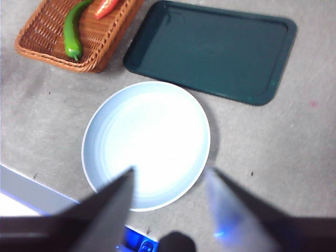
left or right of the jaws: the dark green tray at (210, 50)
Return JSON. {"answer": "right"}
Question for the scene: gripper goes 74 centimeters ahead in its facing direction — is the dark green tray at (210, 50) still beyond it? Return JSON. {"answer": false}
